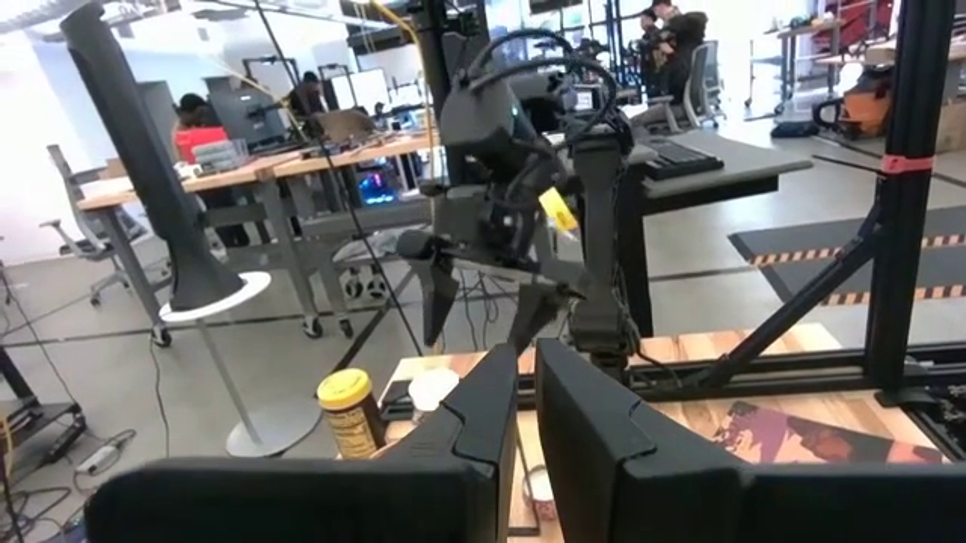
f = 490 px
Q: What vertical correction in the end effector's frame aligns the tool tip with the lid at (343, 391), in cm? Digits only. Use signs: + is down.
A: 20.0
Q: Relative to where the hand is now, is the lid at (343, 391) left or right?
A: left
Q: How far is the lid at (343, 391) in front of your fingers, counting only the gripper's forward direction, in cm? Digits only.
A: 29.3
